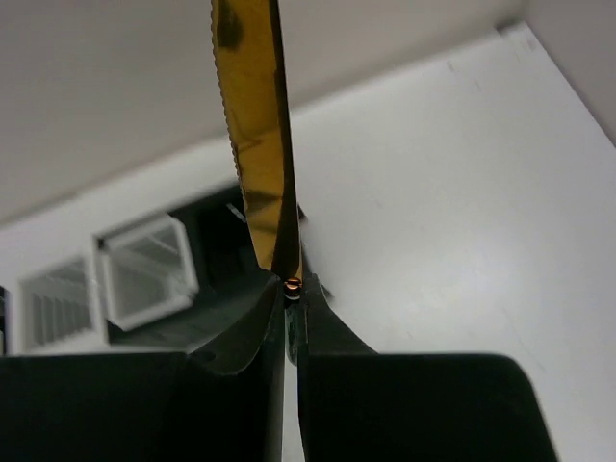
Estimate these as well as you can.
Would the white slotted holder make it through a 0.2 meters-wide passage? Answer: yep
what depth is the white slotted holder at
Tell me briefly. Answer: The white slotted holder lies at roughly 0.39 meters from the camera.
